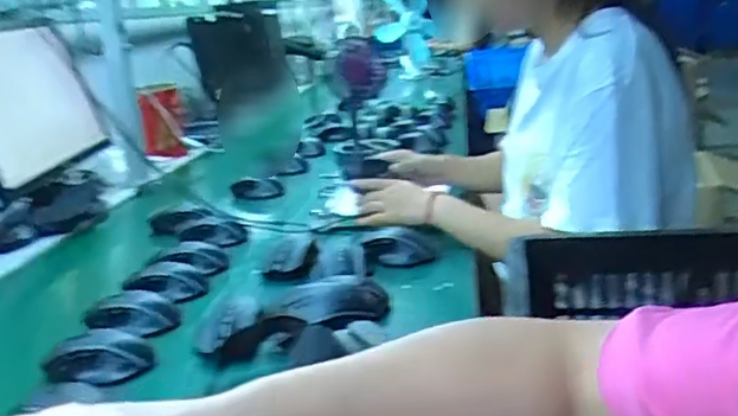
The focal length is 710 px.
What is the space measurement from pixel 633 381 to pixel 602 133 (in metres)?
0.54

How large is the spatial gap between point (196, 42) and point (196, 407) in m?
2.24

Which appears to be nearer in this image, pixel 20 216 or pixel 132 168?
pixel 20 216

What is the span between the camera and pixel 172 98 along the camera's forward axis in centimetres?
180.6

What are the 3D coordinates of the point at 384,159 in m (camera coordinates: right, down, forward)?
(0.024, -0.075, 1.091)

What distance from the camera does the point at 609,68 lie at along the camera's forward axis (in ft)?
2.74

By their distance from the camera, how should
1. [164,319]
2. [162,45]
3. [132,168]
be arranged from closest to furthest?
[164,319] → [132,168] → [162,45]

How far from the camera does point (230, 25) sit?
251.1cm

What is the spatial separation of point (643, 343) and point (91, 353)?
555mm

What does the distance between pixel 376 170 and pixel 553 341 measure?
2.325 feet

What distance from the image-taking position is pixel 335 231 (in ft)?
3.53

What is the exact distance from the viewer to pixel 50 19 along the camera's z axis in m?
1.68

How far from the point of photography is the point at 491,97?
2.76m

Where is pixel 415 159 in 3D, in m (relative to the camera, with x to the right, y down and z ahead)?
(0.074, -0.078, 1.129)

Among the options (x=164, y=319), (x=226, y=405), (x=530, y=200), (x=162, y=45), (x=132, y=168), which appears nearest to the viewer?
(x=226, y=405)

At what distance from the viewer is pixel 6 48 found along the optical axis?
128.2 cm

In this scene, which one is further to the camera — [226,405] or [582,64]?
[582,64]

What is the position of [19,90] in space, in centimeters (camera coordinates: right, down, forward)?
(-66.3, -22.2, 133.0)

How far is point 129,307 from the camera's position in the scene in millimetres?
806

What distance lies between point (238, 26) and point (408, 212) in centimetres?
165.6

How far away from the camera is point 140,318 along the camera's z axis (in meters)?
0.80

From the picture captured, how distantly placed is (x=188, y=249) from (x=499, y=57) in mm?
2029
